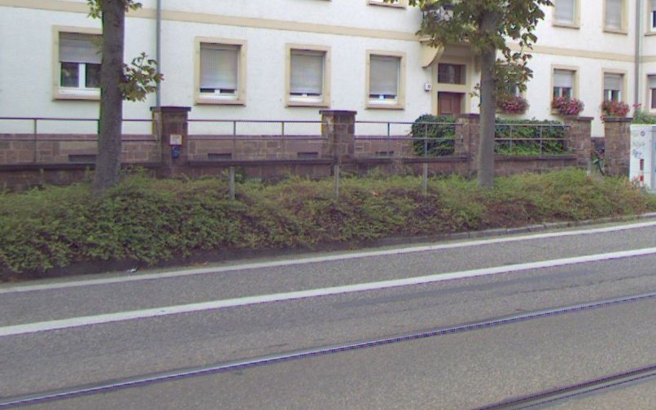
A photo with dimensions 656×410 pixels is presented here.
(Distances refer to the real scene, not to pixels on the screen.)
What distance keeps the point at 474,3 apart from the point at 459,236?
399cm

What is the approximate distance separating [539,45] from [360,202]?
62.3ft

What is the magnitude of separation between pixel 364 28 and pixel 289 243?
1467 cm

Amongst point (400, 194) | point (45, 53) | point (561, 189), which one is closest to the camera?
point (400, 194)

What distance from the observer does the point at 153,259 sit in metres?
8.91

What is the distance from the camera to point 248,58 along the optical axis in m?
21.5

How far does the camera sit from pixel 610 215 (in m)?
13.2

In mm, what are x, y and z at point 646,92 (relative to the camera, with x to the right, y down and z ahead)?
(12285, -4166, 30582)

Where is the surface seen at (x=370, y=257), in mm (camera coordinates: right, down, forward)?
(482, 557, 9156)

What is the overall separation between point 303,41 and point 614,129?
8.71 m

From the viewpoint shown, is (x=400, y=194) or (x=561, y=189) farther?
(x=561, y=189)

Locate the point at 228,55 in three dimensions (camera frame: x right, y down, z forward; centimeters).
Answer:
(-268, -388, 2135)

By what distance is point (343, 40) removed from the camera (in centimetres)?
2312

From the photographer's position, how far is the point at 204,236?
30.8ft

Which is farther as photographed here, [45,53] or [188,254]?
[45,53]

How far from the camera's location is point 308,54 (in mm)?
22732

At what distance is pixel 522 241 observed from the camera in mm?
10276

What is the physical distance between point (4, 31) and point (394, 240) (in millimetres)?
11902

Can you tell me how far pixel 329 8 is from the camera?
22770 millimetres

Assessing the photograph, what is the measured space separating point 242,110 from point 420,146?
4.90 m

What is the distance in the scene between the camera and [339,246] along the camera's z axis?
32.7 feet

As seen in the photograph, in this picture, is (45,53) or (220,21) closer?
(45,53)

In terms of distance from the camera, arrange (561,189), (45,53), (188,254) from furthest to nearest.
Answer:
1. (45,53)
2. (561,189)
3. (188,254)
